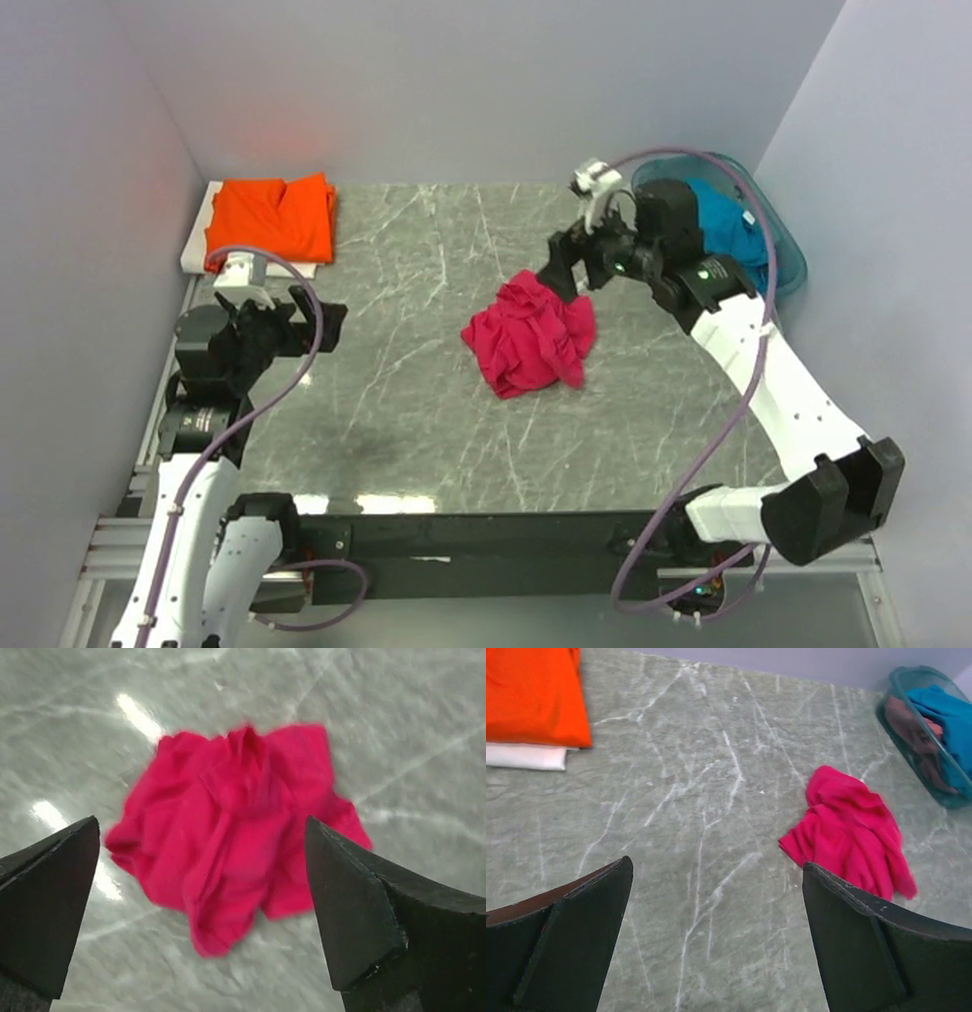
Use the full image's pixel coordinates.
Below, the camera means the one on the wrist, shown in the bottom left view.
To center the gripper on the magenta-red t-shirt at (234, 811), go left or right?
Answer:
That's right.
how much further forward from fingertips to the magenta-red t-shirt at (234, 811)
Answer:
0.114 m forward.
